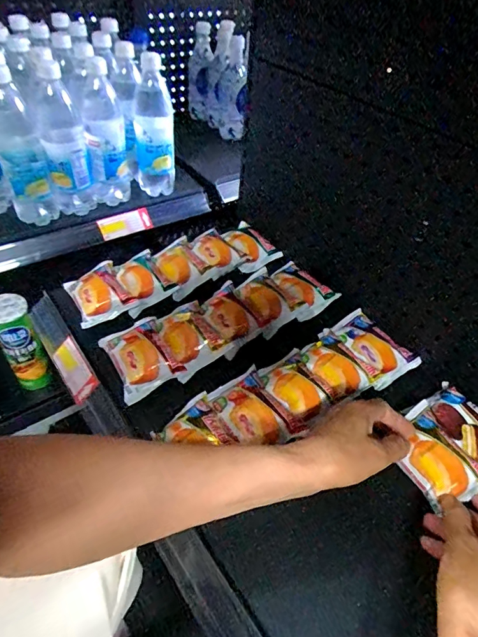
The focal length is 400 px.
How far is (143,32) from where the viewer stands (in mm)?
951

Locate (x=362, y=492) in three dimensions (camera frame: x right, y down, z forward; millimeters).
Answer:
(130, 184, 427)

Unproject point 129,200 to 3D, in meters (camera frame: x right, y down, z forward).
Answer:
(-0.207, -0.222, 0.763)

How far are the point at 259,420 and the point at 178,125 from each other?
2.885ft

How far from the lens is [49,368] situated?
805mm

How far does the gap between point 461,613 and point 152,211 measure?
0.721m

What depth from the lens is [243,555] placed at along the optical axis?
1.382ft

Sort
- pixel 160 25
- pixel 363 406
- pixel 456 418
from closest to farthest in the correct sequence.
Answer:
pixel 363 406
pixel 456 418
pixel 160 25

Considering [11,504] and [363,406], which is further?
[363,406]

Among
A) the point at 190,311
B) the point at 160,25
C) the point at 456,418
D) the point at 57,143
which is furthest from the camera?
the point at 160,25

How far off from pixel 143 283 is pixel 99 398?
0.552 ft

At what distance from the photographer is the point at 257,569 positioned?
417mm

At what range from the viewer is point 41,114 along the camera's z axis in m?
0.659

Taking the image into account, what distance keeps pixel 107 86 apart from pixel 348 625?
2.537 ft

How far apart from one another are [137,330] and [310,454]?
0.275 metres

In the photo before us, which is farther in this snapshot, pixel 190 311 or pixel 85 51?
pixel 85 51

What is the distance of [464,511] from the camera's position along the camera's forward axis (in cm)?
36.2

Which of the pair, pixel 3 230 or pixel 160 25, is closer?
pixel 3 230

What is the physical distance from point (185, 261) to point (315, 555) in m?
0.412

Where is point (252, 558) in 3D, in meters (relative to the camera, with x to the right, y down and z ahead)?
(0.014, 0.249, 0.421)

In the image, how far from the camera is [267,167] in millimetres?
667

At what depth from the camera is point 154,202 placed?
77.5 centimetres

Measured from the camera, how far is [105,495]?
279 mm
